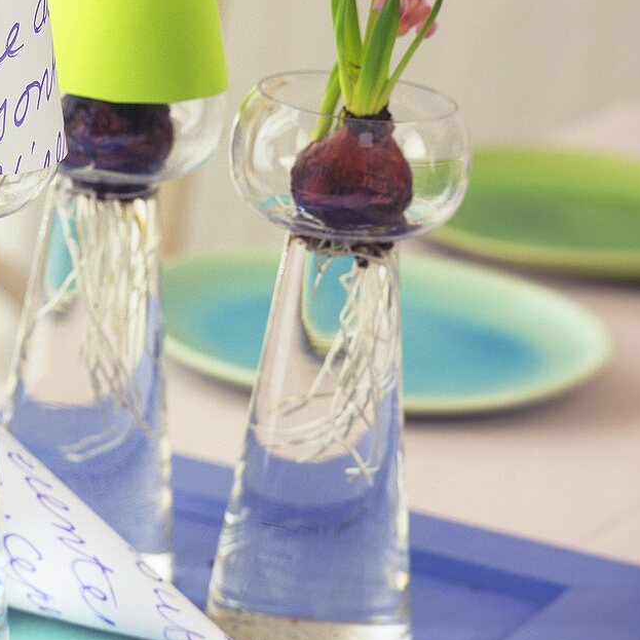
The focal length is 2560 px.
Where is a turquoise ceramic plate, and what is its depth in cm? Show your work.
Pixel: (439, 329)
Edge pixels: (163, 305), (608, 352)
Size in pixels = √((608 − 163)² + (352 − 305)²) = 447 px
True size ≈ 23.2 cm
Depth = focal length × true size ÷ size in pixels = 2560 × 23.2 ÷ 447 = 132.9 cm
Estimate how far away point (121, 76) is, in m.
0.93
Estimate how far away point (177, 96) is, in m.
0.94
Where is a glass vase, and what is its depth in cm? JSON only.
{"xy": [330, 404], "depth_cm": 92.2}
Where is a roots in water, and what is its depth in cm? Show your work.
Pixel: (114, 307)
Edge pixels: (112, 198), (112, 447)
Size in pixels = 447 − 198 = 249 px
True size ≈ 9.5 cm
Depth = focal length × true size ÷ size in pixels = 2560 × 9.5 ÷ 249 = 97.7 cm
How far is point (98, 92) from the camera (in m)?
0.93
